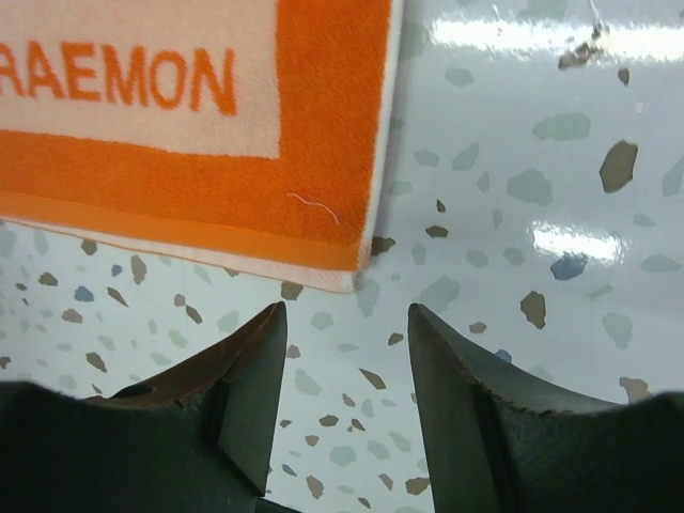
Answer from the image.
| lens-to-spot at <193, 142> distance (centimeters) | 21.0 |
| lens-to-spot at <350, 290> distance (centimeters) | 22.6 |
| lens-to-spot at <106, 134> distance (centimeters) | 22.8 |
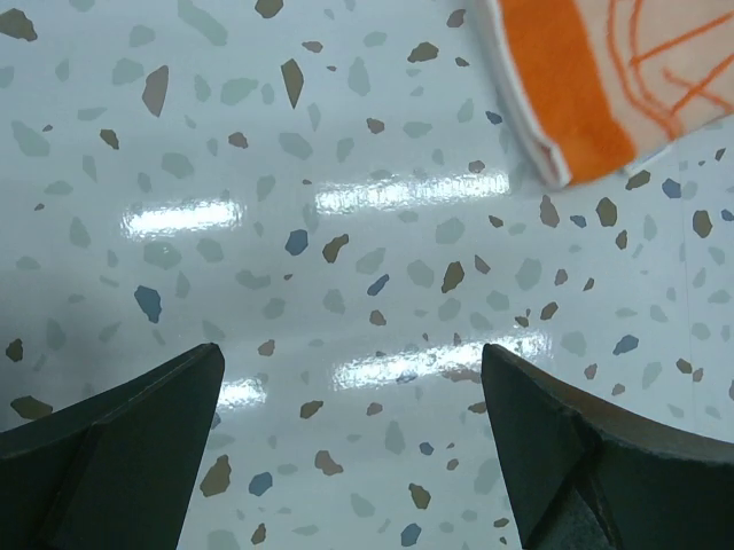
| lens-to-spot at <288, 157> distance (centimeters) | 25.5 |
| lens-to-spot at <460, 187> distance (centimeters) | 27.1 |
| lens-to-spot at <48, 449> distance (centimeters) | 6.8 |
